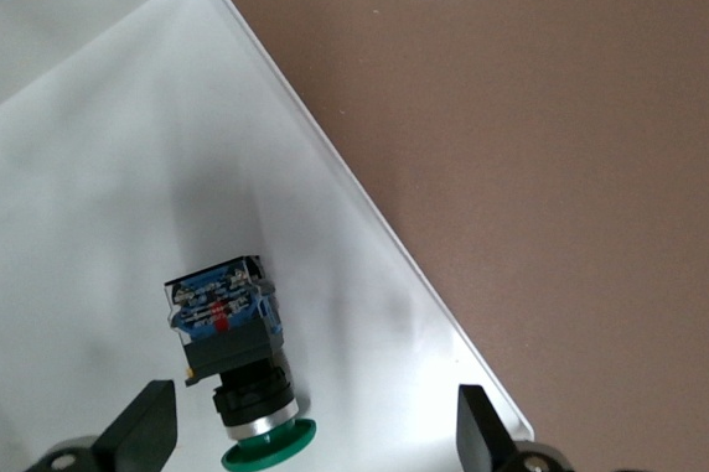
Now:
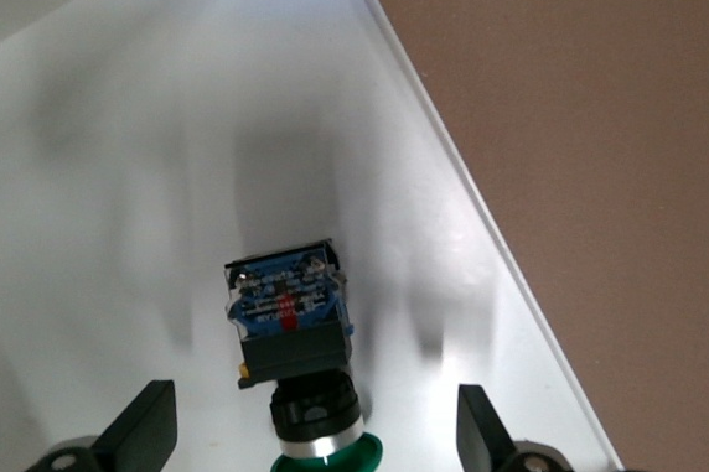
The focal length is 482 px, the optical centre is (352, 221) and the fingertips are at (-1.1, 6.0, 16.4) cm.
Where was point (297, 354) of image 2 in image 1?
[230, 350]
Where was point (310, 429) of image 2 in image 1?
[248, 412]
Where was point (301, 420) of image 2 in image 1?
[239, 406]
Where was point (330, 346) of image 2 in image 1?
[256, 340]
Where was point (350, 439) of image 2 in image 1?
[284, 417]
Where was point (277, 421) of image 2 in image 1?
[219, 410]
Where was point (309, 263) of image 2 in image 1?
[233, 274]
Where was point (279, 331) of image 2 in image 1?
[214, 333]
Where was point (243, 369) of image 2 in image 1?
[188, 370]
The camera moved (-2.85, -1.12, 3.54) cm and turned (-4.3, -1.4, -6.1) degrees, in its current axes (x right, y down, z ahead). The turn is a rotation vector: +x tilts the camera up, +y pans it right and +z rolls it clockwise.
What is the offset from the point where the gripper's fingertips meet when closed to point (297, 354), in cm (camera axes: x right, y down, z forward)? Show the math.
Match in image 1: (230, 350)
Lens distortion: small
Corrected for the turn = (230, 350) rotated by (4.3, 1.4, 6.1) degrees = (233, 299)
Disparity in x = 233 - 297 = -64 px
Pixels from centre = 233 - 352 = -119 px
Depth = (focal length * move right - pixels from centre * move ahead) / disparity = (482 * (-2.85) - (-119) * 3.54) / (-64) = (-1373.7 - (-421.26)) / (-64) = -952.44 / (-64) = 14.9 cm
Right of the camera = (x - centre x) * depth / focal length = (297 - 352) * 14.9 / 482 = -1.7 cm
Down from the camera = (y - centre y) * depth / focal length = (354 - 221) * 14.9 / 482 = 4.1 cm
Offset = (right, down, depth) - fingertips = (-1.7, 4.1, 14.9) - (-1.1, 6.0, 16.4) = (-0.6, -1.9, -1.5) cm
If I closed now, would that point be between the fingertips? no
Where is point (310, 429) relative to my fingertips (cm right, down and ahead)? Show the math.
Match in image 1: (248, 412)
Lens distortion: small
Corrected for the turn = (248, 412) rotated by (4.3, 1.4, 6.1) degrees = (246, 359)
Disparity in y = 359 - 429 = -70 px
Pixels from centre = 359 - 221 = 138 px
Depth = (focal length * move down - pixels from centre * move ahead) / disparity = (482 * (-1.12) - 138 * 3.54) / (-70) = (-539.84 - 488.52) / (-70) = -1028.36 / (-70) = 14.7 cm
Right of the camera = (x - centre x) * depth / focal length = (310 - 352) * 14.7 / 482 = -1.3 cm
Down from the camera = (y - centre y) * depth / focal length = (429 - 221) * 14.7 / 482 = 6.3 cm
Offset = (right, down, depth) - fingertips = (-1.3, 6.3, 14.7) - (-1.1, 6.0, 16.4) = (-0.2, 0.3, -1.7) cm
If I closed now, would that point be between the fingertips? yes
